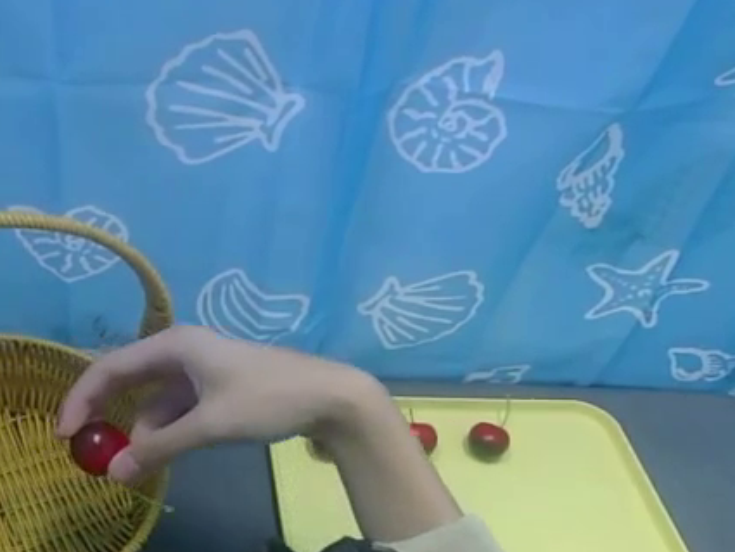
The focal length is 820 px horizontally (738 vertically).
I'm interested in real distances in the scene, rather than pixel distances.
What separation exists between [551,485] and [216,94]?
42.4 cm

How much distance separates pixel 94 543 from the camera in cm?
53.1

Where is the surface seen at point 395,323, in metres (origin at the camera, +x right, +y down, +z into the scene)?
(0.022, 0.043, 0.682)

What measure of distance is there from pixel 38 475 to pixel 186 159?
279 mm

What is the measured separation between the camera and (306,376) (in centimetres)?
41.5

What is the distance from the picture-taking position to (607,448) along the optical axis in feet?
2.347

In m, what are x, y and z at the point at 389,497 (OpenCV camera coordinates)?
(0.012, 0.123, 0.410)

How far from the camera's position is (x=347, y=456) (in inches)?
16.46

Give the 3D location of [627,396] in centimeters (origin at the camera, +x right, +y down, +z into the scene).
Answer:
(23.3, 12.5, 80.2)

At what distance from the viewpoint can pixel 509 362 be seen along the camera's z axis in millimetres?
758

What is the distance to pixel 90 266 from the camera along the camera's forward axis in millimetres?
601

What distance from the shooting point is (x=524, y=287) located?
699 millimetres

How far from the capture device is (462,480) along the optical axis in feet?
2.221

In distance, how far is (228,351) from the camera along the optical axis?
416 mm
